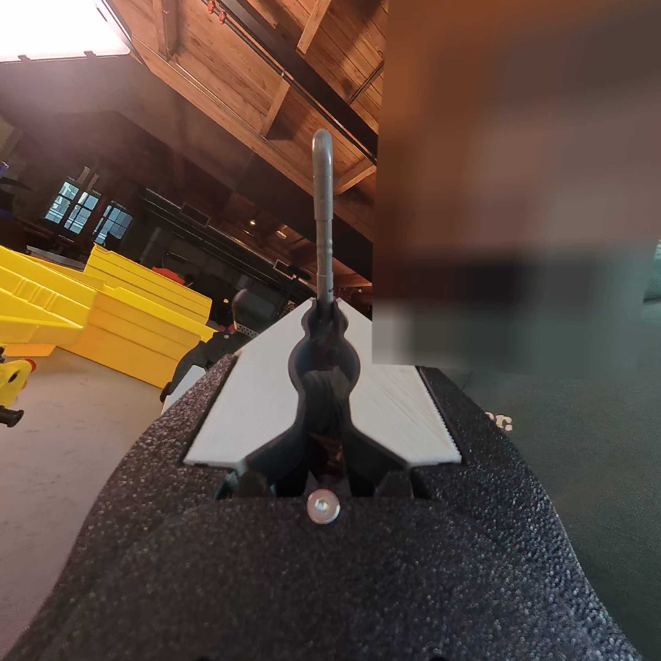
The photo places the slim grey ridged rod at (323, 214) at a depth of 0.11 m.
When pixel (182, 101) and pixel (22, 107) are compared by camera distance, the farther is pixel (182, 101).
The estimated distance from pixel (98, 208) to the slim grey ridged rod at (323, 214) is 5.92 m.
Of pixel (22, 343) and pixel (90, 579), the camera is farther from pixel (22, 343).
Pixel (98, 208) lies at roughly 4.37 m from the camera.
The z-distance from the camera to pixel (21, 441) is 0.21 m.
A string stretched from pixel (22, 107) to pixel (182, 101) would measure 1.58 m.
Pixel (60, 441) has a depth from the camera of 0.23 m.
